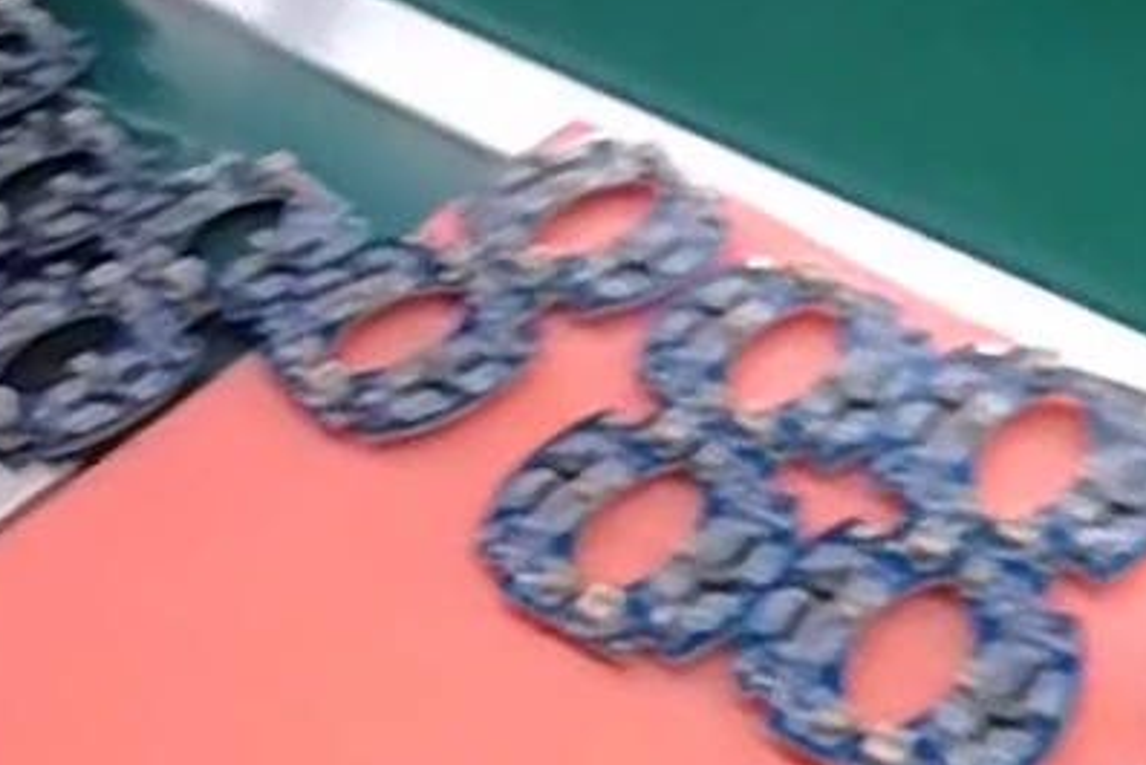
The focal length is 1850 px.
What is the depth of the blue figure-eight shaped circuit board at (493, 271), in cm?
48.5
